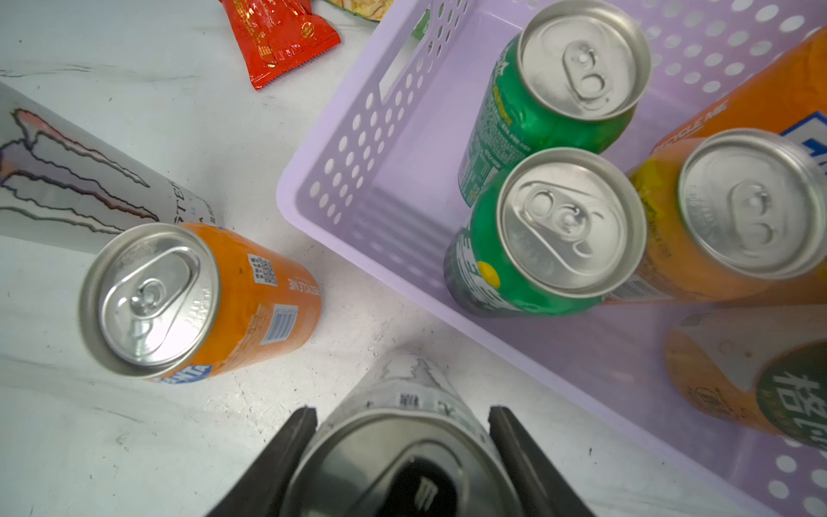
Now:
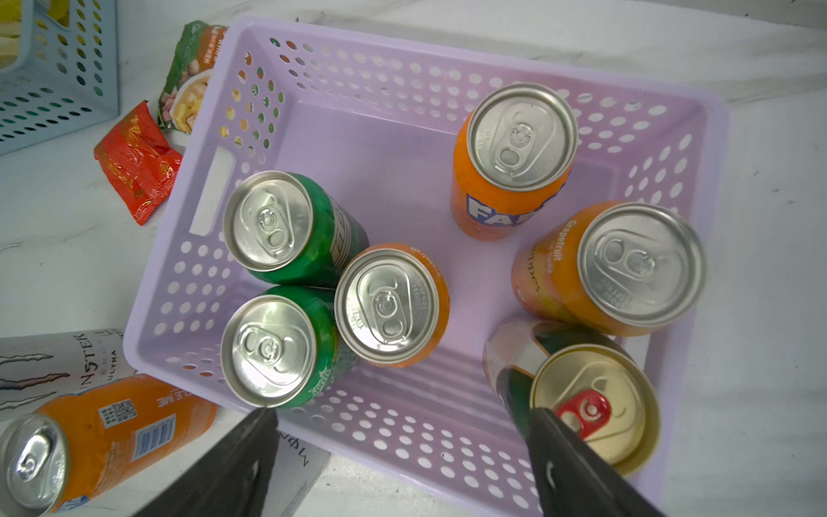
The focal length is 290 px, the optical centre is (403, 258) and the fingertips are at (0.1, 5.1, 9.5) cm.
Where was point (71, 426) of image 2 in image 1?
[223, 260]
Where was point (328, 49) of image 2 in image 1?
out of view
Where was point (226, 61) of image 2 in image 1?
out of view
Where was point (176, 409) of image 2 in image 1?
[300, 301]
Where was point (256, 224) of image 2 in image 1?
[564, 59]
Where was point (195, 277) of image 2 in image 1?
[358, 144]
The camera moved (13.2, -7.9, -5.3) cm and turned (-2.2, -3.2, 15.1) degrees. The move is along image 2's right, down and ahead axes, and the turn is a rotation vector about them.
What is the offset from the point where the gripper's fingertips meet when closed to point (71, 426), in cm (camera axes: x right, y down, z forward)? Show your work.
Same point in image 1: (223, 260)
Lens distortion: small
Without the rotation = (223, 260) rotated by (2.2, 3.2, -15.1) degrees = (250, 292)
Parallax in x = 250 - 71 = 179 px
Pixels from centre = 250 - 403 = -153 px
Depth = (focal length * move right - pixels from centre * move ahead) / parallax = (290 * 13.2 - (-153) * (-5.3)) / 179 = (3828 - 810.9) / 179 = 3017.1 / 179 = 16.9 cm
Right of the camera: about -19.4 cm
Down from the camera: about 9.2 cm
Offset = (right, down, depth) - fingertips = (-19.4, 9.2, 16.9) - (0.1, 5.1, 9.5) = (-19.5, 4.1, 7.4) cm
Would closing now pinch that exact spot? no
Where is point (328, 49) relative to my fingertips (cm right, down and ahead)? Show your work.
Same point in image 1: out of view, so can't triangulate
Estimated depth: about 22.5 cm
Right of the camera: about -5.8 cm
Down from the camera: about -15.2 cm
Offset = (right, down, depth) - fingertips = (-5.8, -15.2, 22.5) - (0.1, 5.1, 9.5) = (-5.9, -20.3, 13.0) cm
Would closing now pinch that exact spot? no
